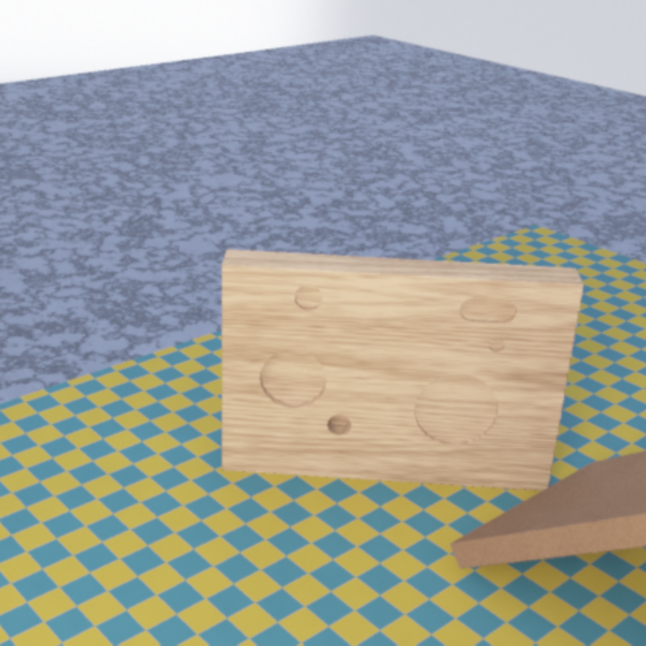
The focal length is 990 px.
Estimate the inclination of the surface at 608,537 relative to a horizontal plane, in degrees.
90
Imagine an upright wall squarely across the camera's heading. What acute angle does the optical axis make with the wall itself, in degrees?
64
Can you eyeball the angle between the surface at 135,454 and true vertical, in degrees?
90
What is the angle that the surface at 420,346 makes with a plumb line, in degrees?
0
